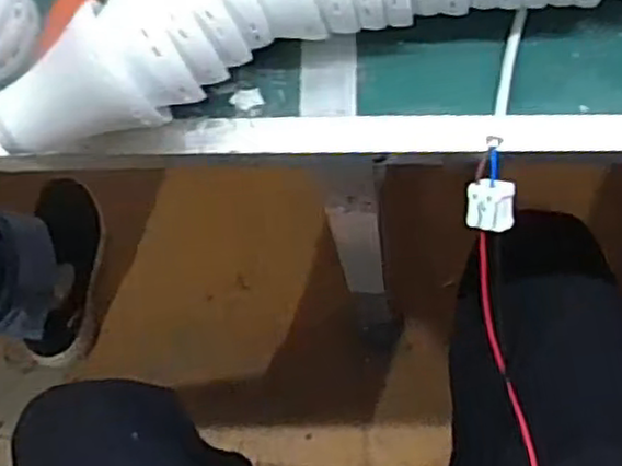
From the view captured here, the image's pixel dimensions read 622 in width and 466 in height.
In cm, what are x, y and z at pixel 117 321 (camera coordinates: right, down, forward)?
(-27.2, 12.5, 115.9)

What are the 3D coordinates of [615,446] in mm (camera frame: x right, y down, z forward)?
(228, 159, 555)

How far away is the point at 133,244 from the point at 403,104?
0.81 meters

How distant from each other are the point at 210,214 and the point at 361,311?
0.857 feet

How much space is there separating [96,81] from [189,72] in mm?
43

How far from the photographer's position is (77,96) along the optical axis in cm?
37.4

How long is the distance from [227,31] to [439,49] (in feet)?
0.40

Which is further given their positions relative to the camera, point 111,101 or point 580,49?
point 580,49

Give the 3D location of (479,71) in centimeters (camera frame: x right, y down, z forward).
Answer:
(9.3, -8.9, 41.4)

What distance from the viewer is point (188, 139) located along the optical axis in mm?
423

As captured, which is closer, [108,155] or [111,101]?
[111,101]

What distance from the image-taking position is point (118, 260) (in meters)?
1.17

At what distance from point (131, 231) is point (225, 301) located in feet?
0.56

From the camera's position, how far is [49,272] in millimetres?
1037

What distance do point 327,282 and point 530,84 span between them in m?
0.73

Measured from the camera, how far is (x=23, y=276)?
996 mm

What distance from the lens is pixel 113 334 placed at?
115.6cm

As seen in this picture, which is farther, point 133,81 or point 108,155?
point 108,155

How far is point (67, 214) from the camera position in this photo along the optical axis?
1.17 m

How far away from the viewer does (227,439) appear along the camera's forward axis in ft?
3.68

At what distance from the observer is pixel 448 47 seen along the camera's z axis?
1.395 feet
